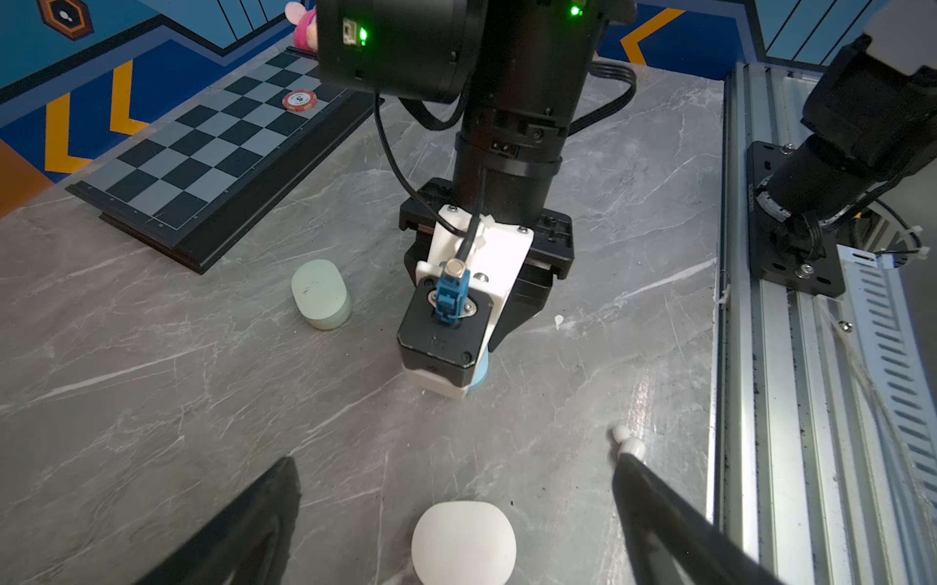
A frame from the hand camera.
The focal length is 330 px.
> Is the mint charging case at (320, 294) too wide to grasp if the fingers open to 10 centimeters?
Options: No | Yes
No
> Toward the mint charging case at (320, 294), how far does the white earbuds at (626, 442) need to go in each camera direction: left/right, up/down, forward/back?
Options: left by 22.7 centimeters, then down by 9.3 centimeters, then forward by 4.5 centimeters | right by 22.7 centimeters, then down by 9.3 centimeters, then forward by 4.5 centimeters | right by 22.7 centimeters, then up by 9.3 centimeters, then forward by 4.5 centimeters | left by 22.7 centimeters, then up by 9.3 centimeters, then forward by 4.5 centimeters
left by 22.7 centimeters, then up by 9.3 centimeters, then forward by 4.5 centimeters
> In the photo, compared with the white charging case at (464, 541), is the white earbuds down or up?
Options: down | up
up
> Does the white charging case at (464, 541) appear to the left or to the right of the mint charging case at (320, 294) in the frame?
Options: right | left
right
